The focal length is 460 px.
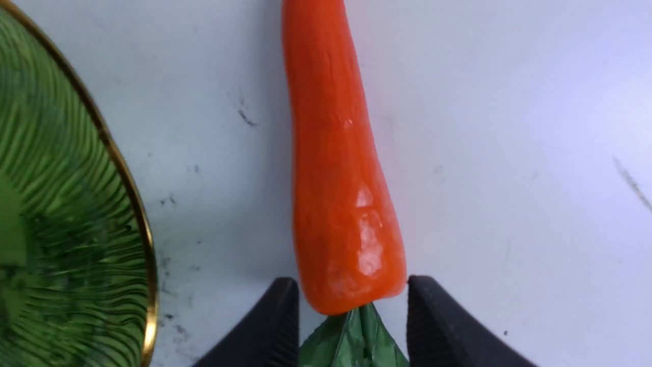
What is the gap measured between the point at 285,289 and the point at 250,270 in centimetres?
9.5

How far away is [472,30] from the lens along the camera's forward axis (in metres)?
0.18

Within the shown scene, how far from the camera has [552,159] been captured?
0.18 m

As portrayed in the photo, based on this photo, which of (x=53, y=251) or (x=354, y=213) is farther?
(x=53, y=251)

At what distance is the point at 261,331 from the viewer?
0.09 meters

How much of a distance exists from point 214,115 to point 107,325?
99mm

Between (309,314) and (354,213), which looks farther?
(309,314)

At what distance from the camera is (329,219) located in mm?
140

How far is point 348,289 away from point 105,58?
0.449 feet

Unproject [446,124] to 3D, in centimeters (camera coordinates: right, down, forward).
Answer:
(4.3, -2.7, 18.1)

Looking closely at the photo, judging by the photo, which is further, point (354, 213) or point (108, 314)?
point (108, 314)

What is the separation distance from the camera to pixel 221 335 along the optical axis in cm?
20.2

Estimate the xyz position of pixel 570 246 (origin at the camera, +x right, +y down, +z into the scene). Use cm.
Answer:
(9.3, 2.2, 18.5)

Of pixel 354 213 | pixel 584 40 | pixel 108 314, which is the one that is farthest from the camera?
pixel 108 314

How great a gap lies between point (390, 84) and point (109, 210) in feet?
0.41

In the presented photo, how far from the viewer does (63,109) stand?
179mm

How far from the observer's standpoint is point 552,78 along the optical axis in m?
0.18

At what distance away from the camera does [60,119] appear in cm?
18.2

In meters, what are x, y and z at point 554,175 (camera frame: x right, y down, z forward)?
(0.085, -0.007, 0.181)

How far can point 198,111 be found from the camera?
0.19 meters

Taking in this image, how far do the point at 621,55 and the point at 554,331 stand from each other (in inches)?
4.36

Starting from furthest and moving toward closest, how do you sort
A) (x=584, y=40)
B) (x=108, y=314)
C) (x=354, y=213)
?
(x=108, y=314)
(x=584, y=40)
(x=354, y=213)

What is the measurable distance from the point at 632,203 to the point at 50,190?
0.24 meters
